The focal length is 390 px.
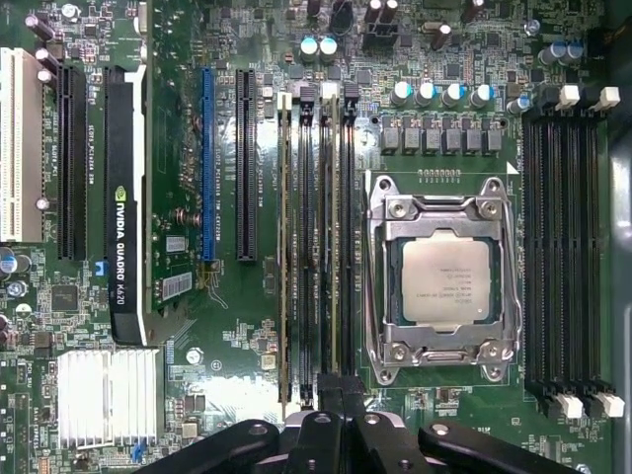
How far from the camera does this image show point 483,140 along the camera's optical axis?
0.20 metres

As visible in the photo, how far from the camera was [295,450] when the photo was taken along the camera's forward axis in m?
0.09

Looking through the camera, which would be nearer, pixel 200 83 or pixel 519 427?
pixel 200 83

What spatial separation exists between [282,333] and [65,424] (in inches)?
4.17

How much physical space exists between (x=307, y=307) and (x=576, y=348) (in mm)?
138

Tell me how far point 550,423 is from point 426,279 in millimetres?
101

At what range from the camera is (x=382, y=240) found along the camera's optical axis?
19.0 cm

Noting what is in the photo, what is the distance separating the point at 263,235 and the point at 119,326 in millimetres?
83

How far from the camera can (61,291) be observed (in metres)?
0.18

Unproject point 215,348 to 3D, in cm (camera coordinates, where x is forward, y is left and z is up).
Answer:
(18.9, 4.8, -5.1)

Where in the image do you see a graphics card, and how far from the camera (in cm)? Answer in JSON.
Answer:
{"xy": [125, 198], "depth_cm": 11.9}

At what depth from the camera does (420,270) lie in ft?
0.62

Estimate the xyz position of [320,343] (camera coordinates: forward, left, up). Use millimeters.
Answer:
(189, -3, -48)

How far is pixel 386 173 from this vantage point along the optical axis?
0.638 ft

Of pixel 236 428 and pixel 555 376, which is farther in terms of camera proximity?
pixel 555 376

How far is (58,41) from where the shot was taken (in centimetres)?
18.5

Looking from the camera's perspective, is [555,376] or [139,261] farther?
[555,376]

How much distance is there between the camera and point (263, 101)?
0.19 m

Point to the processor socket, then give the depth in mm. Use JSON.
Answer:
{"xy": [444, 280], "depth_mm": 188}

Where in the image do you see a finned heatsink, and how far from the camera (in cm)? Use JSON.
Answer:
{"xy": [104, 390], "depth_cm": 17.6}
